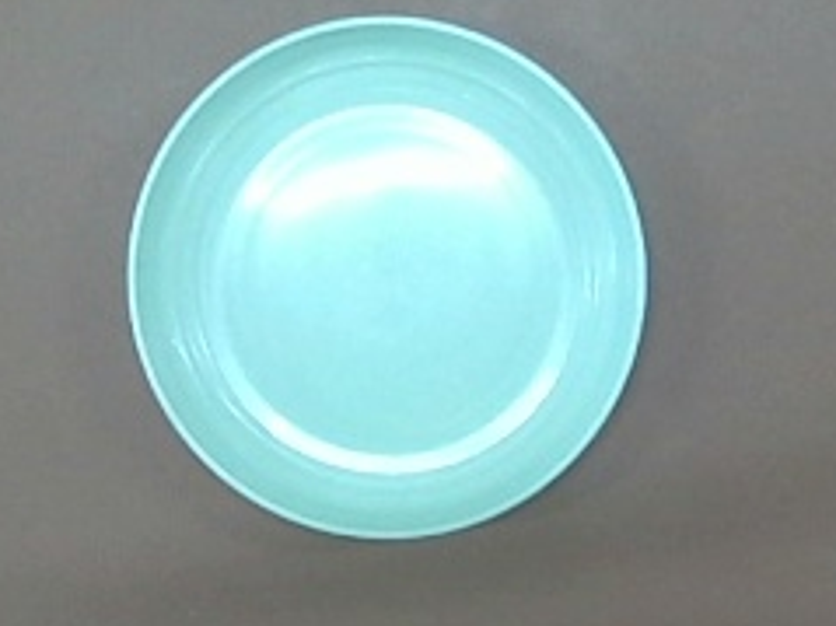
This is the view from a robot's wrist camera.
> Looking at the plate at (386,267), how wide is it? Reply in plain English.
From the image, the width of the plate at (386,267) is estimated at 19.6 cm.
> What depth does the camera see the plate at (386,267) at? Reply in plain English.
In this image, the depth of the plate at (386,267) is roughly 53.2 cm.
